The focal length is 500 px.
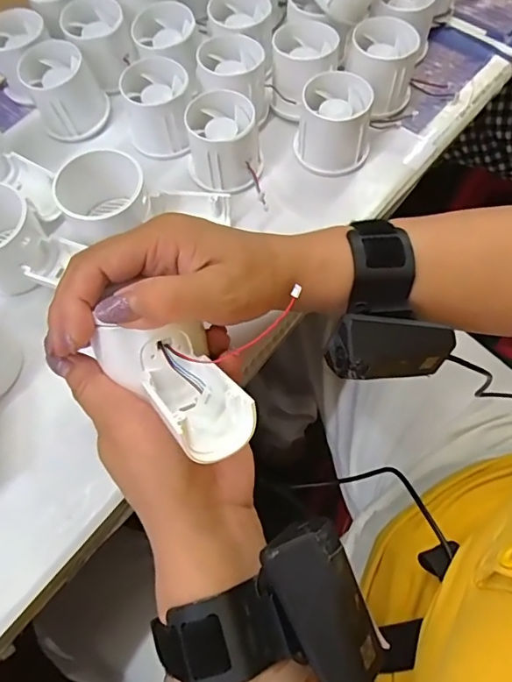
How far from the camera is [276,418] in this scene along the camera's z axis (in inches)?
36.44

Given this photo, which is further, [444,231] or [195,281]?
[444,231]

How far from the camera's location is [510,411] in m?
0.432

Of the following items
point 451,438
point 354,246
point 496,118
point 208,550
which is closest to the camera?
point 208,550

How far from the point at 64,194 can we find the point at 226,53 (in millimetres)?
168

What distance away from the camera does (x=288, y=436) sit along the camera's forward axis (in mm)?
927

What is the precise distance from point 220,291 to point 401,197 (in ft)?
0.727

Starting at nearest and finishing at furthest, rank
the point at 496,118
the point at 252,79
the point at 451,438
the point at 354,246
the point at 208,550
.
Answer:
the point at 208,550 < the point at 354,246 < the point at 252,79 < the point at 451,438 < the point at 496,118

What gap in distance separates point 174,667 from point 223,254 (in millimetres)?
187

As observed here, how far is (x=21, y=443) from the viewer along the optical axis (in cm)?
31.6

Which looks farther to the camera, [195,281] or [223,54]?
[223,54]

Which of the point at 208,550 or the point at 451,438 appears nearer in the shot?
the point at 208,550

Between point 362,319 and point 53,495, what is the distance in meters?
0.212

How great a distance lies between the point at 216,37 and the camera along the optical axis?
39.5cm

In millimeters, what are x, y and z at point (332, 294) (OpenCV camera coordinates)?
(43, -26, 279)

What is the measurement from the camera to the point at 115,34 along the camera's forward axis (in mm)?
410

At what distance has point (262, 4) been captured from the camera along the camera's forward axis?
0.408 metres

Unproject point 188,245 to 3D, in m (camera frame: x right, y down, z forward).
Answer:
(-0.033, -0.046, 0.242)

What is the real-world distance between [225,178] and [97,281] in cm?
18.0

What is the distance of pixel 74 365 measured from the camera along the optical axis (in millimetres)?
256

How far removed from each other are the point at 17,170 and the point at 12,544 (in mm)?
268

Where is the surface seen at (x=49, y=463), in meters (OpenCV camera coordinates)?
(-0.129, 0.076, 0.313)

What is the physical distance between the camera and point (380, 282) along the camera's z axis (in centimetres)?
28.0
